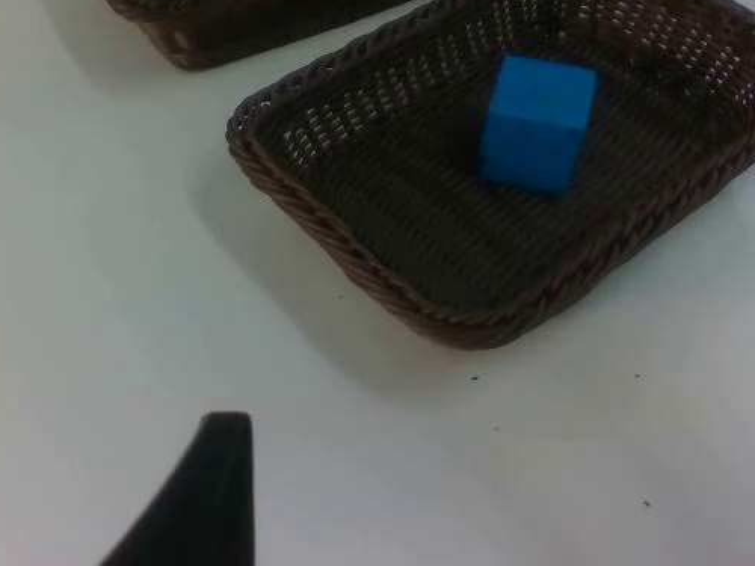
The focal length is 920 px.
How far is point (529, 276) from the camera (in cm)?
47.5
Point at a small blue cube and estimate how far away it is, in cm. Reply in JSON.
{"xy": [538, 116], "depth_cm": 47.9}
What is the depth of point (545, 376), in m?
0.45
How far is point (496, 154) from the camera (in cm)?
50.1
